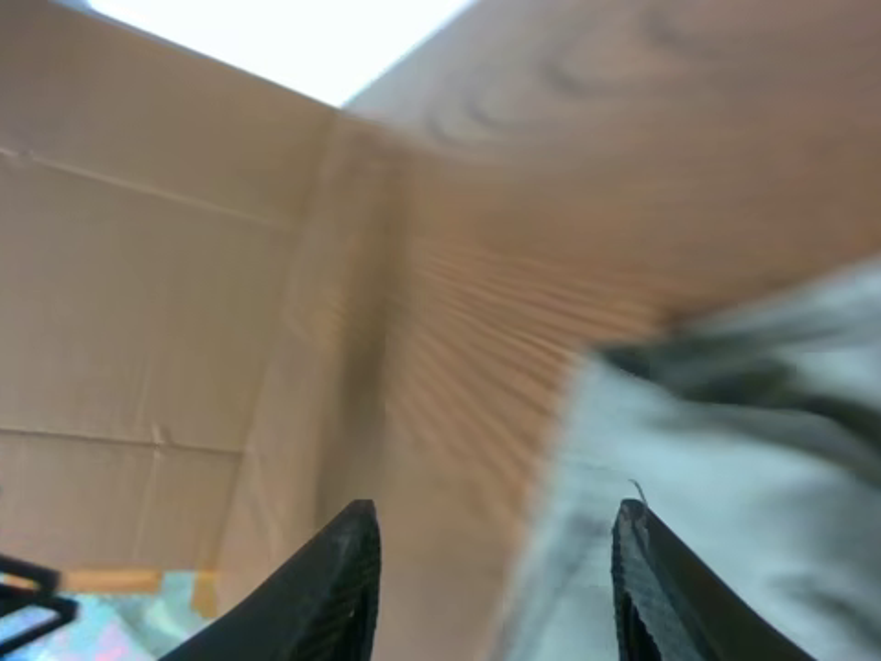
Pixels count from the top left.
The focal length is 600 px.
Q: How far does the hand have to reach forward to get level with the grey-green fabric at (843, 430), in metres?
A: 0.061 metres.
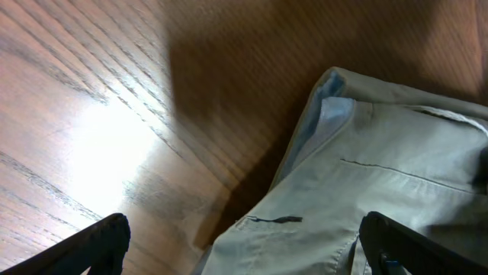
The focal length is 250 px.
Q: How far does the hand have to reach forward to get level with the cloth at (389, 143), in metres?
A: 0.088 metres.
